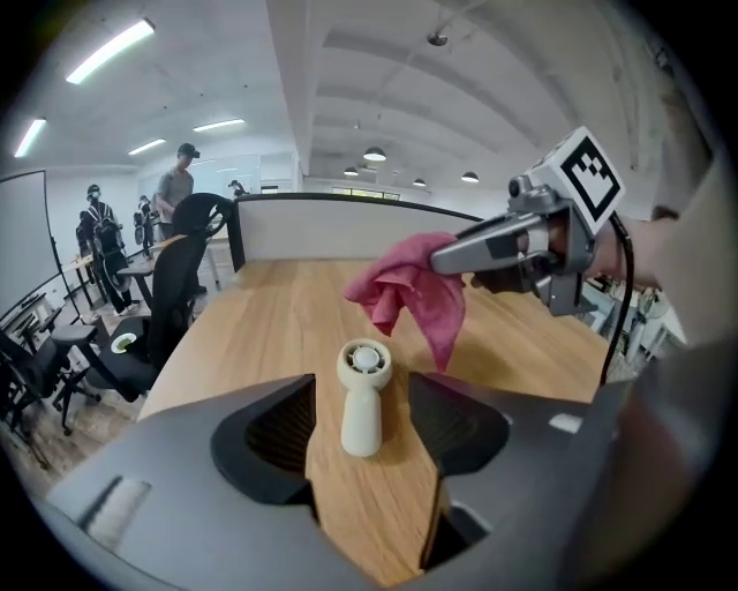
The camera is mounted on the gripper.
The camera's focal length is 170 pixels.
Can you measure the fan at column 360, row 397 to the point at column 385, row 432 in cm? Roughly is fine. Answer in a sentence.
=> In the real scene, the fan at column 360, row 397 and the point at column 385, row 432 are separated by 5 centimetres, point to point.
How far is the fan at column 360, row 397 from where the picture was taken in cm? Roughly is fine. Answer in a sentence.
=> The camera depth at the fan at column 360, row 397 is 18 centimetres.
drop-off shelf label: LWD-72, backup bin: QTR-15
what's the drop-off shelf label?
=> the drop-off shelf label is LWD-72.
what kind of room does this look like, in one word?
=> office
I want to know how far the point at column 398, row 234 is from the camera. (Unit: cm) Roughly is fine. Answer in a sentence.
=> The camera sees the point at column 398, row 234 at a depth of 76 centimetres.
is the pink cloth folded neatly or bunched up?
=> bunched up and hanging loosely
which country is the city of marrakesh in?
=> morocco
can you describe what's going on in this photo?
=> a gripper camera looks out over a wooden desk where a small cream handheld fan sits between the jaws. another gripper on the right is holding up a pink cloth. behind the desk there's a bright office with black chairs, a man in a cap and some dark humanoid-looking figures.
